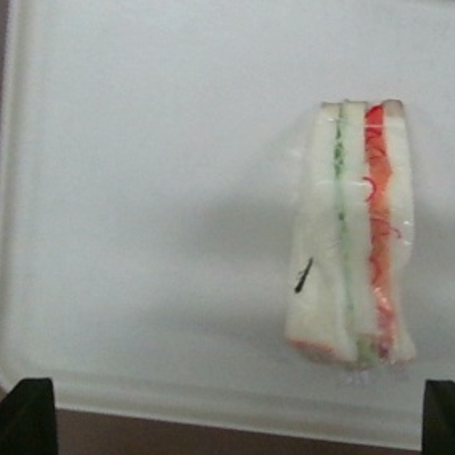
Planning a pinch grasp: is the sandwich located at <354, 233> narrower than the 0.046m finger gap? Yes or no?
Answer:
No.
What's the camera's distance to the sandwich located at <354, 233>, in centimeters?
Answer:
32cm.
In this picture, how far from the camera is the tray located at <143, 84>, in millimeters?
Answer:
338mm.
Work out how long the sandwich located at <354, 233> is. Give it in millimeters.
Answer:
142mm.
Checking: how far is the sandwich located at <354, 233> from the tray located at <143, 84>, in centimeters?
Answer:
14cm.
